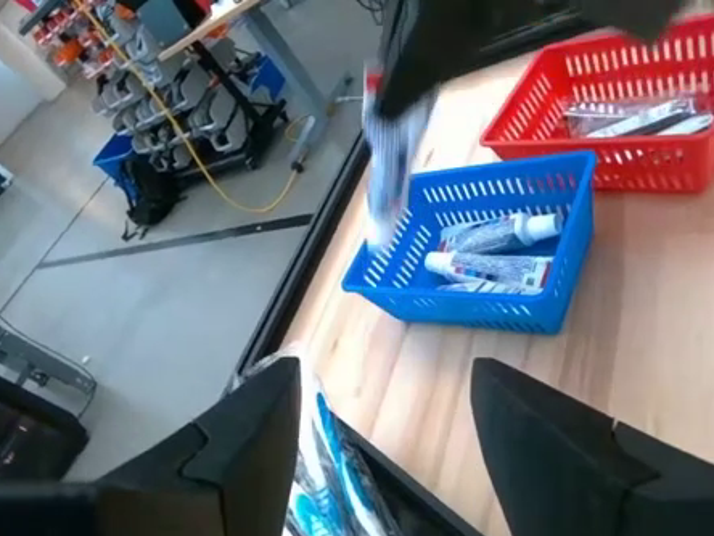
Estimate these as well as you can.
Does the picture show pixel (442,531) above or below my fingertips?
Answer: Below
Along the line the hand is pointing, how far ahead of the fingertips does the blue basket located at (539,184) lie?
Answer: 10.2 in
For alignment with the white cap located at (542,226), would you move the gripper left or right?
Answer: Right
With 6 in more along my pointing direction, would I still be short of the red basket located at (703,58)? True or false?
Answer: True
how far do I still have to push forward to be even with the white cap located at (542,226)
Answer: 9.8 in
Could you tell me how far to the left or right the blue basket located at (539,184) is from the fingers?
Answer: Right 4.8 in
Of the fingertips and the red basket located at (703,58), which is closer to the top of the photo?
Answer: The red basket located at (703,58)
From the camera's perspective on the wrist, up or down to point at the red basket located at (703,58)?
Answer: Up
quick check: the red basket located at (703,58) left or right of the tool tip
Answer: Right
